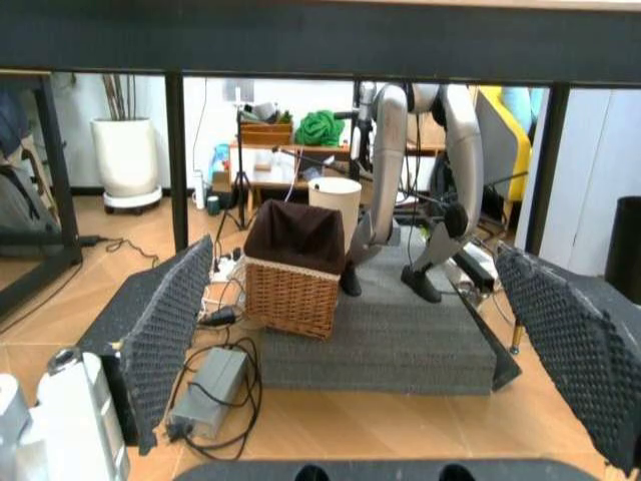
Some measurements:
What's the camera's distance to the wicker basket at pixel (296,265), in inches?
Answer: 39.9 in
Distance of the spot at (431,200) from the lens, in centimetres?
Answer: 205.1 cm
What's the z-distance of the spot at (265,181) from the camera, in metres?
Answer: 2.350 m
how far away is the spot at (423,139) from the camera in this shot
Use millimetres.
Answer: 2355 mm
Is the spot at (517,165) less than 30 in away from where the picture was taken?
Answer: no
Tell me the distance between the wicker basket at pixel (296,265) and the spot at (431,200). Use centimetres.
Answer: 132.3 cm
